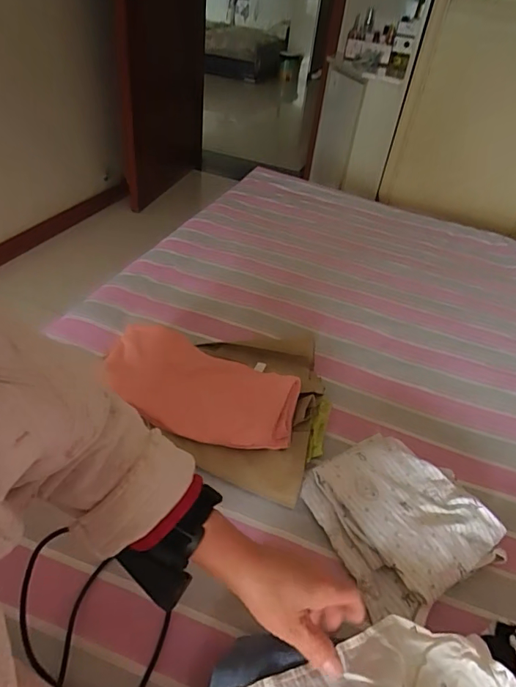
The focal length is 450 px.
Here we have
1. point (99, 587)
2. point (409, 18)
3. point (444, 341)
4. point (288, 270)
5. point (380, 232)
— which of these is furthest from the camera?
point (409, 18)

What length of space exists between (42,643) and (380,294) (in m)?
0.881

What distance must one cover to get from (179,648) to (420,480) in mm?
351

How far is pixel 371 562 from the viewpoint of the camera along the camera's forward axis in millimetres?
544

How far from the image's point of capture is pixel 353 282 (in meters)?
1.075

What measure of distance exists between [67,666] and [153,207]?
2.479 meters

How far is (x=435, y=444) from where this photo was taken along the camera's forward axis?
742mm

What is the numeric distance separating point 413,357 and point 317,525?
1.428ft

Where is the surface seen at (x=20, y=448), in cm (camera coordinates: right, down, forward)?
(-10.1, 4.4, 19.1)

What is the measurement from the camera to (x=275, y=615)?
1.184ft

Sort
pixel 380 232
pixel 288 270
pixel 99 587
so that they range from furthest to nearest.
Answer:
pixel 380 232 > pixel 288 270 > pixel 99 587

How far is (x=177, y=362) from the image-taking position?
28.87 inches

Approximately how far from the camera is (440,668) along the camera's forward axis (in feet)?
1.378

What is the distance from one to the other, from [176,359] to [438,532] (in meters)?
0.448

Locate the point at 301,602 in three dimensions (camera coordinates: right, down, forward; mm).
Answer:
(36, 212, 369)

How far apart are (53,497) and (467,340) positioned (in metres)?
0.849

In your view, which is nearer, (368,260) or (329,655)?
(329,655)

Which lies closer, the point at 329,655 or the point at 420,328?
the point at 329,655

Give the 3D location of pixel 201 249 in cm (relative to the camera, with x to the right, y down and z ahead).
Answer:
(-14.4, -23.8, 114.0)

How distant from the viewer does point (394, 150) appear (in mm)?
2005

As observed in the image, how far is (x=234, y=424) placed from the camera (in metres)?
0.635

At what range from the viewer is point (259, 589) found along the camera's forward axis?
0.361 m

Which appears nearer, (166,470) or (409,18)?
(166,470)
